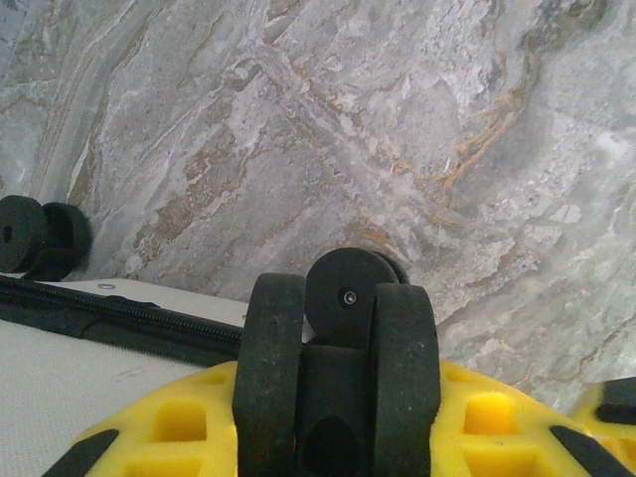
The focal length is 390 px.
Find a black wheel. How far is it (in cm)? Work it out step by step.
Position in the image: (23, 219)
Endpoints: (23, 197), (23, 271)
Span in pixels = 271 − 197 = 74 px
Physical span ≈ 5.4 cm
Depth = focal length × physical span ÷ span in pixels = 390 × 5.4 ÷ 74 = 28.5 cm
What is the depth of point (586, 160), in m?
0.229
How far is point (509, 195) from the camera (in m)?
0.239
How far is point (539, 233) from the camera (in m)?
0.235
